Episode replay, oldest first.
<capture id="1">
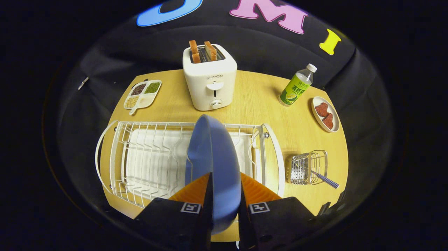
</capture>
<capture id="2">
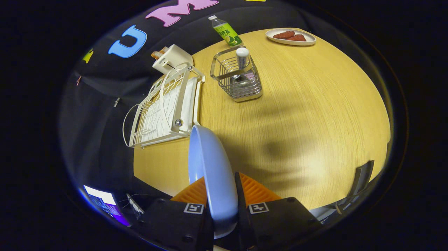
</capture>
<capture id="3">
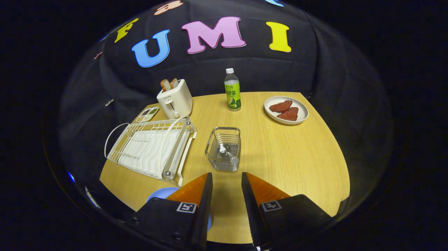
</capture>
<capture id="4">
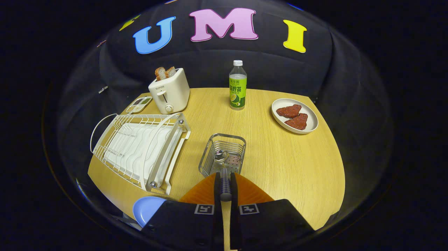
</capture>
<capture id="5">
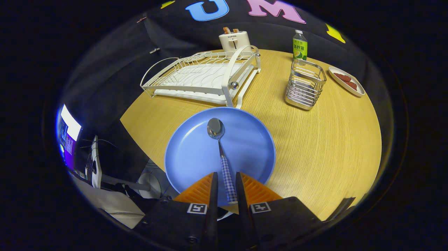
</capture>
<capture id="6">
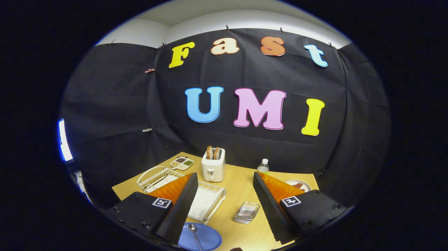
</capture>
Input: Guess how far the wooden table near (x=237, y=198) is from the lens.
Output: 47.4 centimetres.
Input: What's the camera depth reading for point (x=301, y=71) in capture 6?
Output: 58.5 centimetres.
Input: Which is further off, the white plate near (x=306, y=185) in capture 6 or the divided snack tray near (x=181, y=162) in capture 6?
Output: The divided snack tray.
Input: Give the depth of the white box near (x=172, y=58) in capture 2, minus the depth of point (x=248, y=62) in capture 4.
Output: -18.5 centimetres.
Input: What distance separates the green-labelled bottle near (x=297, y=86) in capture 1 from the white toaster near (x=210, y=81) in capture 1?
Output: 26.5 centimetres.
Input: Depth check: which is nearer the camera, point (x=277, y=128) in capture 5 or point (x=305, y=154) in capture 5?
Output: Point (x=305, y=154) in capture 5.
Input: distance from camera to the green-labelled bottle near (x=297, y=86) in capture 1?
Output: 28.4 centimetres.
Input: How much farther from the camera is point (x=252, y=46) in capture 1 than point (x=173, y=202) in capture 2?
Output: 30.2 centimetres.
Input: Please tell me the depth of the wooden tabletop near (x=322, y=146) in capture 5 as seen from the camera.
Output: 15.6 centimetres.
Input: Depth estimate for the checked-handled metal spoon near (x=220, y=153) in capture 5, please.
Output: 18.5 centimetres.
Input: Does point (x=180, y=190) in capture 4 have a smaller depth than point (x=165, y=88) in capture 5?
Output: Yes.
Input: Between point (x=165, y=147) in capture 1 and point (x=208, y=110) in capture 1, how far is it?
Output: 17.4 centimetres.
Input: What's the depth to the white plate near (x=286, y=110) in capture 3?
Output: 43.3 centimetres.
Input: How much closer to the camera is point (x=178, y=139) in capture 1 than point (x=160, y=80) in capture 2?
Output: 29.3 centimetres.
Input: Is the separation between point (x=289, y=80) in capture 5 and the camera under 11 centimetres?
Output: No.
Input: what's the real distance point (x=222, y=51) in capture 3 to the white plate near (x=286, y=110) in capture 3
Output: 51.3 centimetres.
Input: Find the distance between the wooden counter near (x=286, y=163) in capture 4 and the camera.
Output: 26.5 centimetres.
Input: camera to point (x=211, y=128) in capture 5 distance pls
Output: 20.4 centimetres.
